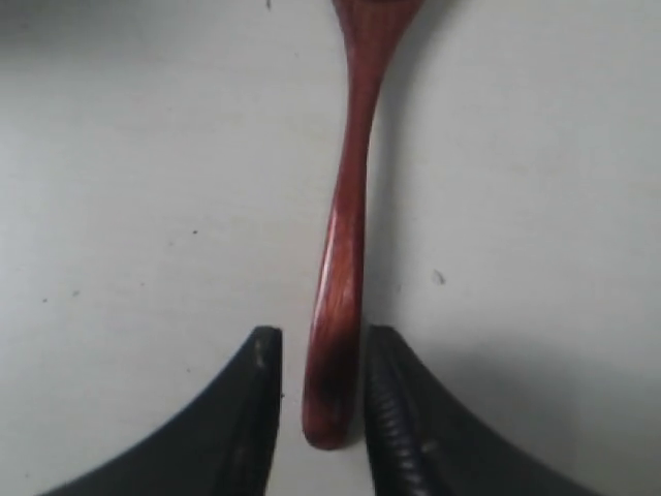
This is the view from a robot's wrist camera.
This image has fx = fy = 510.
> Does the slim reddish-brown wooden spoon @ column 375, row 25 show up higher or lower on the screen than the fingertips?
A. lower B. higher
B.
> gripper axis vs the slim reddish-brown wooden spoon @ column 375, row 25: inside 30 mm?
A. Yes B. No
B.
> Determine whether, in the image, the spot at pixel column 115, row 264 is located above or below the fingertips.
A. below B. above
B.
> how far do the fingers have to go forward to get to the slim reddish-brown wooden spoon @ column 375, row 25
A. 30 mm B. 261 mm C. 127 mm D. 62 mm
D.
